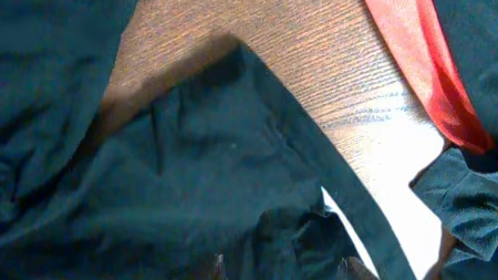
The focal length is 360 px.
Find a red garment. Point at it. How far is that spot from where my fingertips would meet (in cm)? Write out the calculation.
Where the fingertips would meet: at (279, 274), depth: about 9.5 cm
Red garment: at (415, 44), depth: about 21.2 cm
Ahead = object depth - fingertip depth = 21.2 - 9.5 = 11.7 cm
Right of the fingertips: about 8.0 cm
Down from the fingertips: about -9.3 cm
Total distance = sqrt(ahead^2 + right^2 + down^2) = sqrt(11.7^2 + 8.0^2 + (-9.3)^2) = 17.0 cm
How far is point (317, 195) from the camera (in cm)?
25.9
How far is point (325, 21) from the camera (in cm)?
21.8
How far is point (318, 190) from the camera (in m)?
0.258
